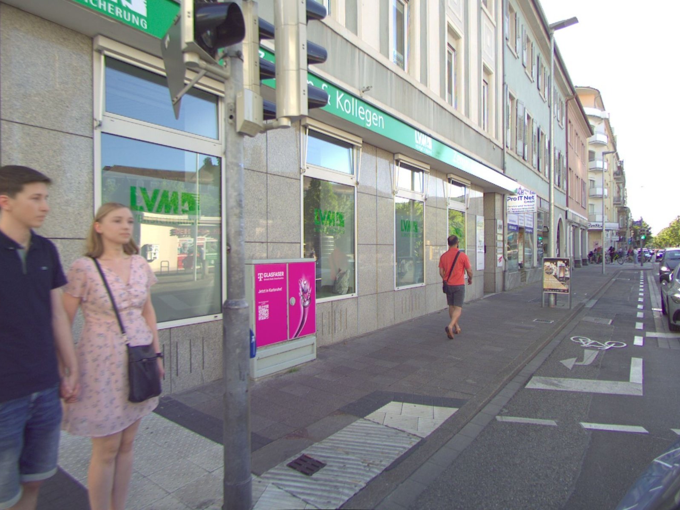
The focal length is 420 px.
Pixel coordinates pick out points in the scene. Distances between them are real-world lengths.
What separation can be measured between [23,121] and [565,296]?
13589 millimetres

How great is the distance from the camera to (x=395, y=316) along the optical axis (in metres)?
8.25

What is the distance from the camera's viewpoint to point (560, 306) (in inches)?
424

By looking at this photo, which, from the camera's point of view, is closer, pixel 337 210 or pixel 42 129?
pixel 42 129

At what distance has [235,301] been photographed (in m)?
4.99

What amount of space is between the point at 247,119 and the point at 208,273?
9.87 ft

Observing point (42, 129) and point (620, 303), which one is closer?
point (42, 129)

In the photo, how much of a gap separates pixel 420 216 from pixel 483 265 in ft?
13.6

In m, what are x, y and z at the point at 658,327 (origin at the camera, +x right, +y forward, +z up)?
(6.45, 8.73, -1.40)

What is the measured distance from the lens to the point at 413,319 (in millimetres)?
8633

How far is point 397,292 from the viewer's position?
8.33 meters

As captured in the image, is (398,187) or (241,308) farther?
(398,187)

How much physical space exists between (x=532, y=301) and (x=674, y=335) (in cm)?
400

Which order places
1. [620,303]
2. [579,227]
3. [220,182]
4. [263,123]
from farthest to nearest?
[579,227] → [620,303] → [220,182] → [263,123]

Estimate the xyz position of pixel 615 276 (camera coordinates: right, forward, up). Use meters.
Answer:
(14.10, 22.01, -1.05)

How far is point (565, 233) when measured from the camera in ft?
87.2

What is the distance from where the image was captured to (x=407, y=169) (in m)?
9.73

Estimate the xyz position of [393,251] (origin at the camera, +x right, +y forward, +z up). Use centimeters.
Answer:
(103, 819, 7)

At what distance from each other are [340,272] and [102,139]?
4.35 m

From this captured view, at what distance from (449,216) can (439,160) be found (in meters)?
3.00

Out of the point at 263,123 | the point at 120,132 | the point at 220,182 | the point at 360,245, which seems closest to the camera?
the point at 263,123

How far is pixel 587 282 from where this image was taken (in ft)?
58.4

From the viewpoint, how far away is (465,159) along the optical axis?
33.5 feet
